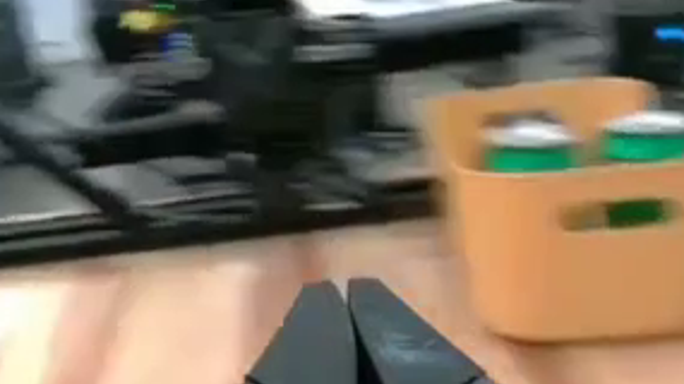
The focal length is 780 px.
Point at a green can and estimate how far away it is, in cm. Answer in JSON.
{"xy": [529, 145], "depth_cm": 48.9}
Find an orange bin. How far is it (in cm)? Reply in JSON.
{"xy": [577, 279], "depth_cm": 46.9}
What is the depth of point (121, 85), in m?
1.16
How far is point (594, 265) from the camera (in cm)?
46.3
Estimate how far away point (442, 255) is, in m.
0.67
